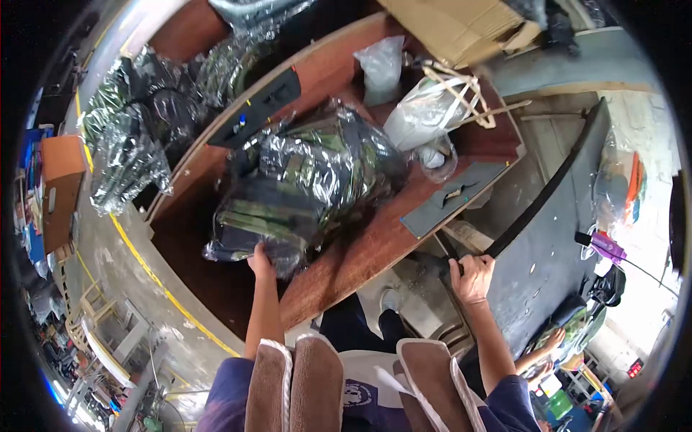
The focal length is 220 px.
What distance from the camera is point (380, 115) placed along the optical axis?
1.077 meters

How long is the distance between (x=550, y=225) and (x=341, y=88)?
38.28 inches

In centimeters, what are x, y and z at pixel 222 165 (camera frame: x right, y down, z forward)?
(-50.6, -24.0, 74.5)

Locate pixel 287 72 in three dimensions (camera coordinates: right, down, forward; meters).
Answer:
(-0.163, -0.402, 0.459)

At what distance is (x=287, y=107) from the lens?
689 mm

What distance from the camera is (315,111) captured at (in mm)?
904

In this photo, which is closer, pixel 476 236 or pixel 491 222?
pixel 476 236

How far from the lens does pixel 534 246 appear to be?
0.463 m

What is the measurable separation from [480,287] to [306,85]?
78.7cm

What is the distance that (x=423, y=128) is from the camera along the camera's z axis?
696 mm

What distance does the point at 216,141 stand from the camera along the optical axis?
52.8 centimetres

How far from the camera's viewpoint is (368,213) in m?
1.043

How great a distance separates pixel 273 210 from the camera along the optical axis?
2.428 feet

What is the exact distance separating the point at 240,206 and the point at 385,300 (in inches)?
40.99

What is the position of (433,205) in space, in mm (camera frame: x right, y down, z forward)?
(274, -65, 682)

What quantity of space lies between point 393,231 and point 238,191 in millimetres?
613

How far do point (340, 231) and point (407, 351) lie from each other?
829mm

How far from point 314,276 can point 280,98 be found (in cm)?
67.6

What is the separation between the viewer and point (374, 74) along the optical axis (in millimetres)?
692
